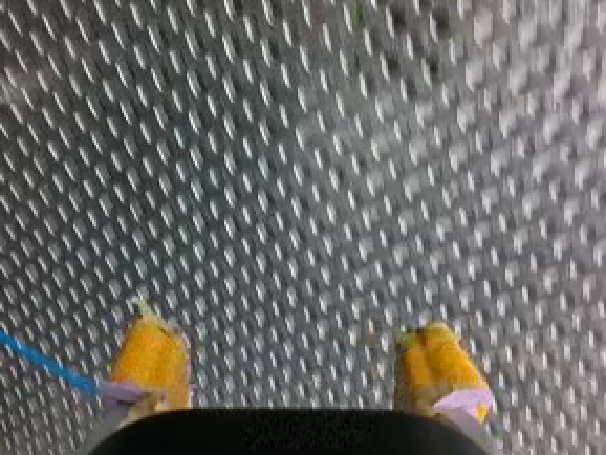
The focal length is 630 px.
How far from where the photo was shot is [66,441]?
494 millimetres

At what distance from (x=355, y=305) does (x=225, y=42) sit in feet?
0.550

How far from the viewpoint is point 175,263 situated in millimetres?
394

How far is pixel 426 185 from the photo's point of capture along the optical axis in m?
0.337

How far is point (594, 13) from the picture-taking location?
285 millimetres

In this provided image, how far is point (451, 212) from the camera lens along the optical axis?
1.119 ft

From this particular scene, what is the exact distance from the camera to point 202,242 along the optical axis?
1.259 ft

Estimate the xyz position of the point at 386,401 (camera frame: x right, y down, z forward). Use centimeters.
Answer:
(5.4, 11.3, 40.8)

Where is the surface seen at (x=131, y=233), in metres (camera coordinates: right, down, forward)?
(-0.107, 0.004, 0.391)

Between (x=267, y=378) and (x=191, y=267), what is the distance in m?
0.093

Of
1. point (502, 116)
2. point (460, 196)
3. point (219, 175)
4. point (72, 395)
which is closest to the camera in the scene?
point (502, 116)

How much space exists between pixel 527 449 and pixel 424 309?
0.120 metres

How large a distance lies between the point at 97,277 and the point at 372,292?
18.1cm

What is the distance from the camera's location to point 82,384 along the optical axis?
0.461m

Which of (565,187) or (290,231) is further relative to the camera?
(290,231)

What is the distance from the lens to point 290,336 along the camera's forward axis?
1.316ft

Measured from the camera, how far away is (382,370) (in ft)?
1.310

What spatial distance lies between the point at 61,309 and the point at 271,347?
151 mm

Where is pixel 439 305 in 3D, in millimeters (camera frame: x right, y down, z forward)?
(79, 45, 368)

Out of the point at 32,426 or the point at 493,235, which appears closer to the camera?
the point at 493,235

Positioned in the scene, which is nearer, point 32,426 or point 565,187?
point 565,187

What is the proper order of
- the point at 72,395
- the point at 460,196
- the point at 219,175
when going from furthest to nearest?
1. the point at 72,395
2. the point at 219,175
3. the point at 460,196

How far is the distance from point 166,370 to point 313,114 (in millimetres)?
231
